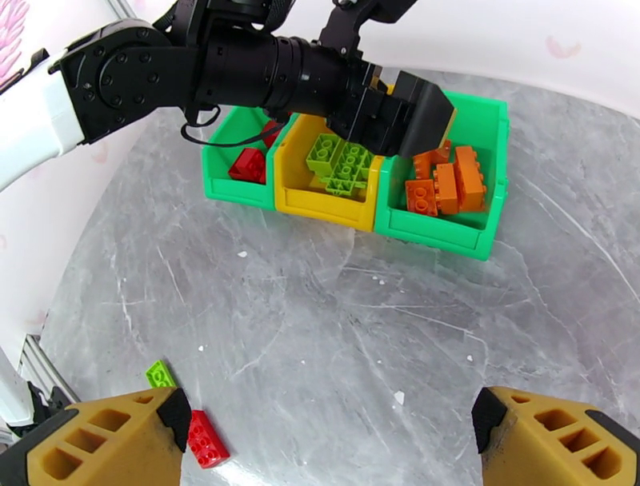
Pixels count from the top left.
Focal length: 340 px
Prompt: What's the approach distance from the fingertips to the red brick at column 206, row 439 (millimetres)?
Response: 107 mm

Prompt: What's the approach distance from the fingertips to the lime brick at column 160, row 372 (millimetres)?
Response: 183 mm

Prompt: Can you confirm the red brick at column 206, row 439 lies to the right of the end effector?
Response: no

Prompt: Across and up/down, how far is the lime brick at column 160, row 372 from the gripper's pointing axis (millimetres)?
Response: 208 mm to the left / 215 mm down

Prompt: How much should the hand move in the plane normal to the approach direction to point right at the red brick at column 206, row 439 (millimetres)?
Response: 130 mm to the left / 230 mm down

